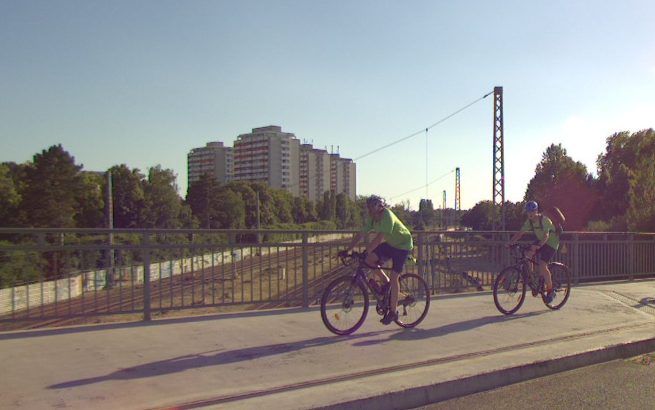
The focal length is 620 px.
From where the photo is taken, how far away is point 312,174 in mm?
28745

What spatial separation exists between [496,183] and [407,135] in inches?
178

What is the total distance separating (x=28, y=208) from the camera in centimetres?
8231

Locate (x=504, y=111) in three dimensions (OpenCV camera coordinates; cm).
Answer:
(801, -405, 2701)

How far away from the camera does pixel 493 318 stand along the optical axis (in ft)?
27.7

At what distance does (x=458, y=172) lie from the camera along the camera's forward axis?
72401 millimetres

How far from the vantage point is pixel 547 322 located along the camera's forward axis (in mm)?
8084

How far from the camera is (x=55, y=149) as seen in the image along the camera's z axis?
81.7 metres

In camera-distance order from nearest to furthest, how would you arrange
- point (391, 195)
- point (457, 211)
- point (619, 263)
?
point (391, 195)
point (619, 263)
point (457, 211)

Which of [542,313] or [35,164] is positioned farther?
[35,164]

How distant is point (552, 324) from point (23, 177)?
272ft

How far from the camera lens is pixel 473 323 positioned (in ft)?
26.4

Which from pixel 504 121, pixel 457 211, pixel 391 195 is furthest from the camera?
pixel 457 211

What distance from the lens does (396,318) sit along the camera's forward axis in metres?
7.74

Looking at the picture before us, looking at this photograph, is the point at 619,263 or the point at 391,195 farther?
the point at 619,263

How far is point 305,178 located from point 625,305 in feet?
65.7

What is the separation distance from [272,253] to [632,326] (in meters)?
5.28

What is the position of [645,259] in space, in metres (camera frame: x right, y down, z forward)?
(8.41, 1.37, 15.23)

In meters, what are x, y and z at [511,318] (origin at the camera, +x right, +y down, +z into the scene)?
(2.61, 1.55, 8.44)

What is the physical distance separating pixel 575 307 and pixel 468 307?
68.3 inches

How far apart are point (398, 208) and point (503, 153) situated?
20.6m

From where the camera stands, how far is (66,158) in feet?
266

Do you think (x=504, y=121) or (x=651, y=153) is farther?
(x=651, y=153)
